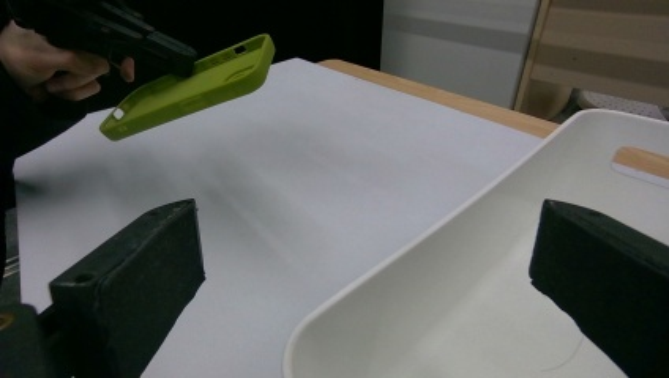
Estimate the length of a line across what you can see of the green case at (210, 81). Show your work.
True size ≈ 15.5 cm
Opposite edges: (99, 128), (272, 56)
Apparent size = √((272 - 99)² + (128 - 56)²) = 187 px
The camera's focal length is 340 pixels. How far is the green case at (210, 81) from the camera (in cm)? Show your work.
Distance from the camera = focal length × true size / apparent size = 340 × 15.5 / 187 = 28.2 cm
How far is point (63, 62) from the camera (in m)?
0.284
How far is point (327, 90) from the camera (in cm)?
56.8
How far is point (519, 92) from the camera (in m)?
1.410
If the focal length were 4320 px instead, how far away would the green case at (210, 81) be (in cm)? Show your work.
Distance from the camera = focal length × true size / apparent size = 4320 × 15.5 / 187 = 358.1 cm
